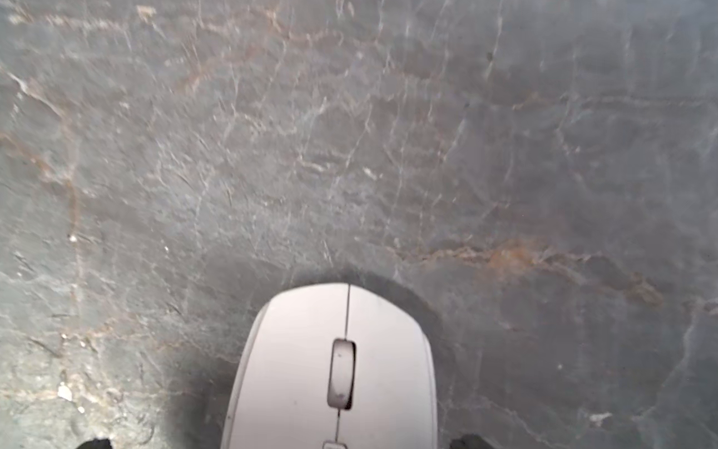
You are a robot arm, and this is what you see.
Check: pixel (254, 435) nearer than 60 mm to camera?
No
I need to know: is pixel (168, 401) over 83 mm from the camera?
Yes
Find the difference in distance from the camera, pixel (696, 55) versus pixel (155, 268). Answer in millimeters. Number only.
52
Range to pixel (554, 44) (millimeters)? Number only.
159
